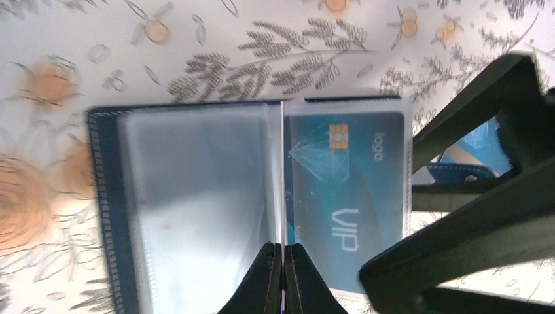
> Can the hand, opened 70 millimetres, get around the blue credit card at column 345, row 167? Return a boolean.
True
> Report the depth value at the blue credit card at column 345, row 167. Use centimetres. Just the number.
12.6
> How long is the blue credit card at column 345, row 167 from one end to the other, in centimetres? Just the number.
8.4
